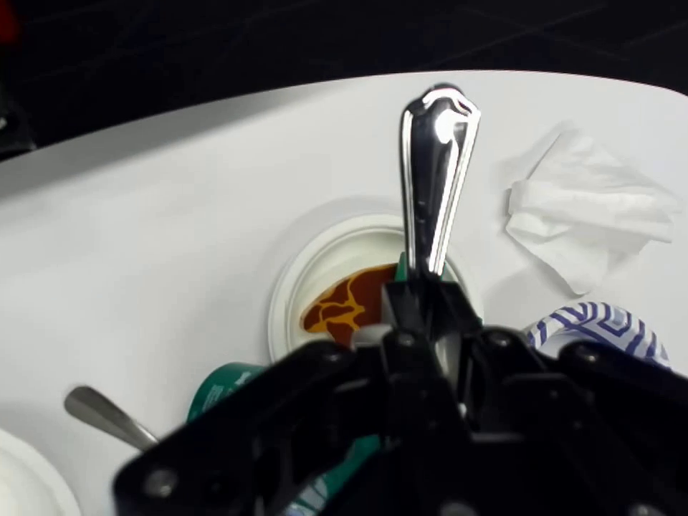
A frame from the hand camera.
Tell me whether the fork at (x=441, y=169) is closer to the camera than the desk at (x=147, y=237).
yes
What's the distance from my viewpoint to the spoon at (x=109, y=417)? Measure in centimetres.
approx. 31.1 cm
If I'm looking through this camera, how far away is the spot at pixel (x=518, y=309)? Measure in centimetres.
approx. 40.9 cm
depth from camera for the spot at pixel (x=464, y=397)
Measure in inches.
approx. 5.3 in
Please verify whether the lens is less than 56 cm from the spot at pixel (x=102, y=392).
yes
